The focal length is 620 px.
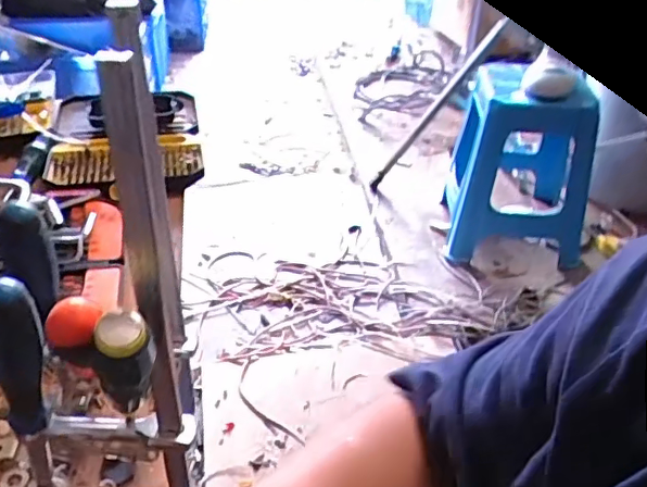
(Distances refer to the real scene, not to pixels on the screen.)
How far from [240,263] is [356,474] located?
1314 millimetres

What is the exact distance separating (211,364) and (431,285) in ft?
1.85

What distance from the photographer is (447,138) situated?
200.1cm

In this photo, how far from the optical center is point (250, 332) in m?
1.45

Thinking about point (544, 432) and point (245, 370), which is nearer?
point (544, 432)

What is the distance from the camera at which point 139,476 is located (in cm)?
45.0

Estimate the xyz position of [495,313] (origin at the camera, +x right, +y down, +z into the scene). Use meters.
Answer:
(0.406, 0.165, 1.451)

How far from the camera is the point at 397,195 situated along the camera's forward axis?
178.9cm

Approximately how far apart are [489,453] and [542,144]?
5.090 ft

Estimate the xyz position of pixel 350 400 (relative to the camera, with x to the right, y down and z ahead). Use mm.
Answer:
(55, 323, 1269)

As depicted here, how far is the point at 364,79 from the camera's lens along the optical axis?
2323 millimetres

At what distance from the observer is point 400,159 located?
184.5 centimetres

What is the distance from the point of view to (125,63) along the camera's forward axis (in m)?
0.26

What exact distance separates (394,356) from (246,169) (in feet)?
2.90

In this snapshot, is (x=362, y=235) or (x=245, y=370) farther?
(x=362, y=235)

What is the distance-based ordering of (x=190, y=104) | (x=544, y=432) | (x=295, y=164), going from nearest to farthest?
(x=544, y=432) → (x=190, y=104) → (x=295, y=164)

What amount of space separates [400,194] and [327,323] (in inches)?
20.05

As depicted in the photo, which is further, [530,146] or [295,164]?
[295,164]

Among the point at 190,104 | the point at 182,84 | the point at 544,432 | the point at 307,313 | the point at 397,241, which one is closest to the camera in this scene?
the point at 544,432

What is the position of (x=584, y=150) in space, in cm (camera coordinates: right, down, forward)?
(62.7, -22.3, 147.8)

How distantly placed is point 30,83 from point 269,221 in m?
0.89

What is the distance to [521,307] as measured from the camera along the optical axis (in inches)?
58.17

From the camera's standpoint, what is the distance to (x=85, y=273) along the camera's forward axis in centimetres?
58.7
